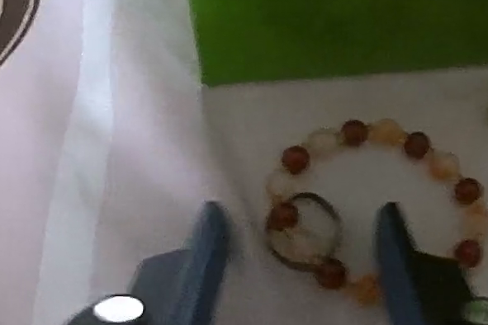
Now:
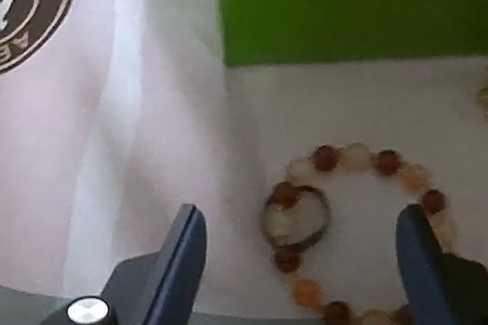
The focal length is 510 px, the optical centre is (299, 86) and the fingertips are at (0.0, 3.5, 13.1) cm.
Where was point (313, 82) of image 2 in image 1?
[301, 102]
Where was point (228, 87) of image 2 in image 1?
[206, 109]
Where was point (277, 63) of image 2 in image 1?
[260, 80]
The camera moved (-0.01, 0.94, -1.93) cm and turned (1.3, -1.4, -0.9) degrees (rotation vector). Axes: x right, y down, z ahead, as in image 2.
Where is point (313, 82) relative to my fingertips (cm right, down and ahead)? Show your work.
In image 1: (301, 102)
Lens distortion: small
Corrected for the turn = (301, 102) rotated by (-1.3, 1.4, 0.9) degrees = (313, 114)
Parallax in y = 114 - 82 = 32 px
Pixels from centre = 114 - 86 = 28 px
Depth = (focal length * move down - pixels from centre * move ahead) / parallax = (510 * 0.94 - 28 * (-1.93)) / 32 = (479.4 - (-54.04)) / 32 = 533.44 / 32 = 16.7 cm
Right of the camera = (x - centre x) * depth / focal length = (313 - 299) * 16.7 / 510 = 0.5 cm
Down from the camera = (y - centre y) * depth / focal length = (82 - 86) * 16.7 / 510 = -0.1 cm
From the fingertips = (right, down, depth) - fingertips = (0.5, -0.1, 16.7) - (0.0, 3.5, 13.1) = (0.5, -3.6, 3.6) cm
Would the fingertips close on that exact spot? no
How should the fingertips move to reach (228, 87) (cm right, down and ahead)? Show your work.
In image 1: (206, 109)
Lens distortion: small
Corrected for the turn = (206, 109) rotated by (-1.3, 1.4, 0.9) degrees = (218, 119)
Parallax in y = 119 - 87 = 32 px
Pixels from centre = 119 - 86 = 33 px
Depth = (focal length * move down - pixels from centre * move ahead) / parallax = (510 * 0.94 - 33 * (-1.93)) / 32 = (479.4 - (-63.69)) / 32 = 543.09 / 32 = 17.0 cm
Right of the camera = (x - centre x) * depth / focal length = (228 - 299) * 17.0 / 510 = -2.4 cm
Down from the camera = (y - centre y) * depth / focal length = (87 - 86) * 17.0 / 510 = 0.0 cm
From the fingertips = (right, down, depth) - fingertips = (-2.4, 0.0, 17.0) - (0.0, 3.5, 13.1) = (-2.4, -3.5, 3.9) cm
Would the fingertips close on that exact spot? no
